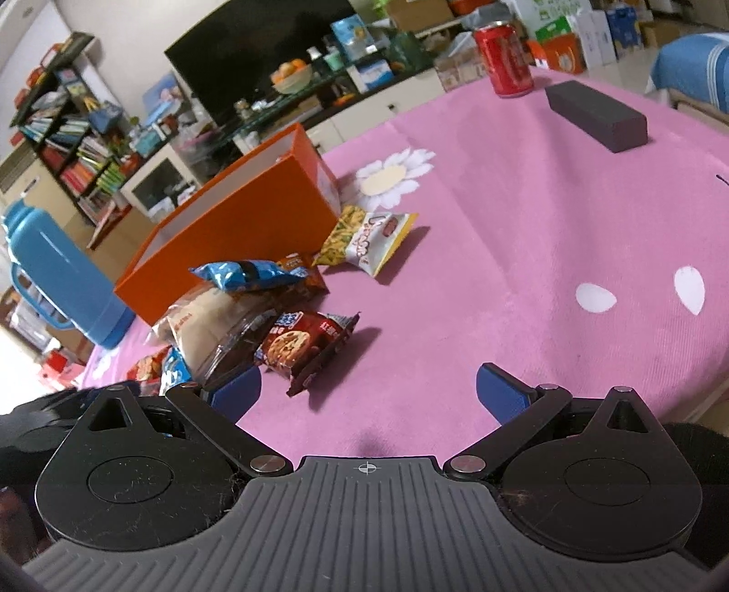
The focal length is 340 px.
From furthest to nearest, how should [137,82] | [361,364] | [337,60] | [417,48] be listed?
[137,82] > [337,60] > [417,48] > [361,364]

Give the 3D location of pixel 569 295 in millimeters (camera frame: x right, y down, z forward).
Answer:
(117, 6, 177)

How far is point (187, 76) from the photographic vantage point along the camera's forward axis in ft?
4.826

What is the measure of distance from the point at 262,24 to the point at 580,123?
1.808m

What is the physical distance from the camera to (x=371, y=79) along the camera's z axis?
1.418 metres

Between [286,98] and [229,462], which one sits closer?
[229,462]

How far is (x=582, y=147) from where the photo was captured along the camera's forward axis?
0.262 meters

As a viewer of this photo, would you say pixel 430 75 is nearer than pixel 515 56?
No

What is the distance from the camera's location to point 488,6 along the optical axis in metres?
1.157

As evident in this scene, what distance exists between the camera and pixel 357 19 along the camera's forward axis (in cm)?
130.9

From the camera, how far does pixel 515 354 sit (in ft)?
0.564

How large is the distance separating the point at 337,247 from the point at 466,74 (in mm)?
1567

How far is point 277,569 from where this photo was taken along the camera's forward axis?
0.034 metres

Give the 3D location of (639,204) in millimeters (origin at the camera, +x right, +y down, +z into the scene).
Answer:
(198, -60, 188)

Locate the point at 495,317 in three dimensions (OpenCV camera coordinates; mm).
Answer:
(75, 19, 195)

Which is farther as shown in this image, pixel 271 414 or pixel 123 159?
pixel 123 159

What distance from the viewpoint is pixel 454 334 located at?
0.202 m

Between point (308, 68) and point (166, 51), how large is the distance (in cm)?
91.8

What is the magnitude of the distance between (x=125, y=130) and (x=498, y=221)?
8.294 feet

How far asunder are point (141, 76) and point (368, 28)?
1583 millimetres

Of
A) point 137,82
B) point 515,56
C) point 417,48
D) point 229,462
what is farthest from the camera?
point 137,82

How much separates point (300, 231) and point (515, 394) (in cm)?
27.8

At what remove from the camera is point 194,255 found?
32.6cm
